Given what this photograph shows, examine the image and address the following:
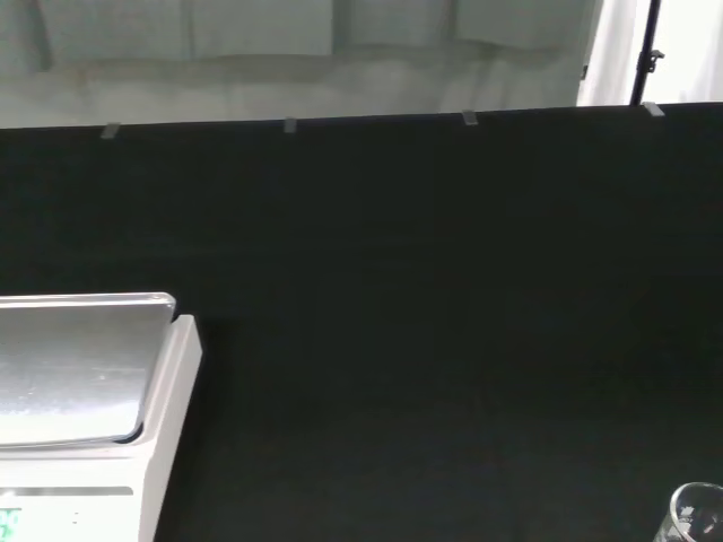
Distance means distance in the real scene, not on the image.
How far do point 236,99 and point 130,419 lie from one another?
826mm

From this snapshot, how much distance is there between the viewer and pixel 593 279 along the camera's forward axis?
0.74 meters

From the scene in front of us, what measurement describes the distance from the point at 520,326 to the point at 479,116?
450 mm

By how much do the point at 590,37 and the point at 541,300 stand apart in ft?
2.44

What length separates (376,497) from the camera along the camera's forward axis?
0.54m

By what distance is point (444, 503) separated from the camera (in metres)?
0.54

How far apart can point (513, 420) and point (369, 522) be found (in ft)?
0.52

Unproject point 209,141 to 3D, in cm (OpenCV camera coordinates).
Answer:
(-21.9, -18.5, 97.7)

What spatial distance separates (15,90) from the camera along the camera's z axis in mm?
1204

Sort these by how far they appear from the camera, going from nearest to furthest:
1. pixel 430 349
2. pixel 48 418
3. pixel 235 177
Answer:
pixel 48 418
pixel 430 349
pixel 235 177

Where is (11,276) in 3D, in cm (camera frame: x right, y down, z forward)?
(-37.9, 0.4, 74.9)

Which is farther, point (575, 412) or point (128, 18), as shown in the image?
point (128, 18)

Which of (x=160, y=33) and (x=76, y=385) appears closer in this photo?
(x=76, y=385)

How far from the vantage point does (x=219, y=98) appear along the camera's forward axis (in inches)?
48.52

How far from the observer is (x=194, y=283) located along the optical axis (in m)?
0.74

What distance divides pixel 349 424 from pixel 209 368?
0.480 ft

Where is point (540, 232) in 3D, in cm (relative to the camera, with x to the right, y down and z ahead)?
(20.6, -4.7, 81.2)

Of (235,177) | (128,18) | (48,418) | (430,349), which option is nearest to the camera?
(48,418)

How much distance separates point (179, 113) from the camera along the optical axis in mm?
1243

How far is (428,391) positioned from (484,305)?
132 millimetres

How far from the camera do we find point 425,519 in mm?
527

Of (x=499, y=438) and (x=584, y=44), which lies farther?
(x=584, y=44)

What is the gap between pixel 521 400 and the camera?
0.62 m
